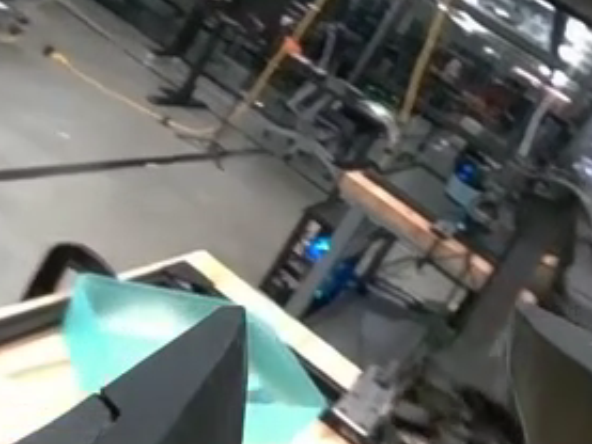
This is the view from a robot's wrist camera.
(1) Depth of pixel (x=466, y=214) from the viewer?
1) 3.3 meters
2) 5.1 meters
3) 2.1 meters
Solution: 3) 2.1 meters
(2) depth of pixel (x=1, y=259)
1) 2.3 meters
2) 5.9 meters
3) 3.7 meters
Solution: 1) 2.3 meters
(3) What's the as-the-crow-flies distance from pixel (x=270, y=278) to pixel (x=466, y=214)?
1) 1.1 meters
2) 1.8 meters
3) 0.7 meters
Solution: 1) 1.1 meters
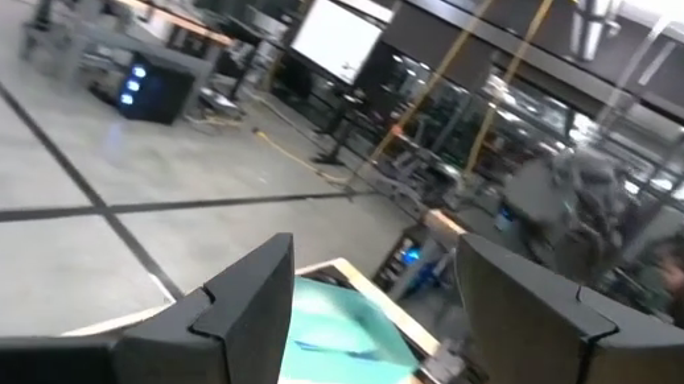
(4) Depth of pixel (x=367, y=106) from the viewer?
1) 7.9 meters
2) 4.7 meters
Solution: 2) 4.7 meters
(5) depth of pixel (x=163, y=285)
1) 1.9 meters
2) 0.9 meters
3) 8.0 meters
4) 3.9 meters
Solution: 1) 1.9 meters
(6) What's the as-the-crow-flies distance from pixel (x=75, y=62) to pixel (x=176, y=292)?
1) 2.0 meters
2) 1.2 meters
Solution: 1) 2.0 meters
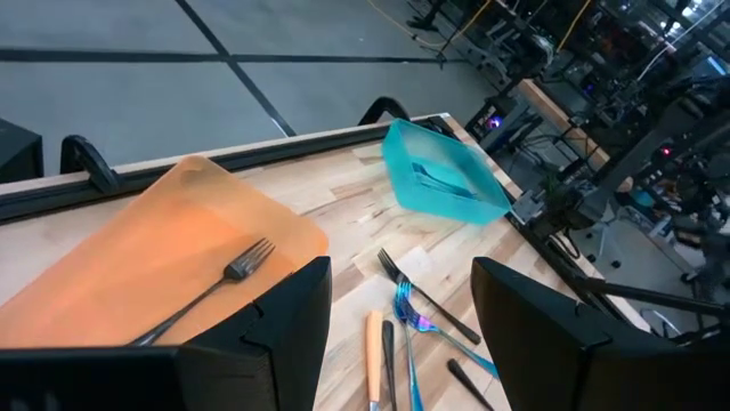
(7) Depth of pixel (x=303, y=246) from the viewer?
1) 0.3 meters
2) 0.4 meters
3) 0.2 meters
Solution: 2) 0.4 meters
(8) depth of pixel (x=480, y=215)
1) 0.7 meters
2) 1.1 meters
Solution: 1) 0.7 meters
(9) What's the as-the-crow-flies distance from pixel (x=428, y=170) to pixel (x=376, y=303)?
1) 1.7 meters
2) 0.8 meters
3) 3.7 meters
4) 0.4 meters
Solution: 4) 0.4 meters
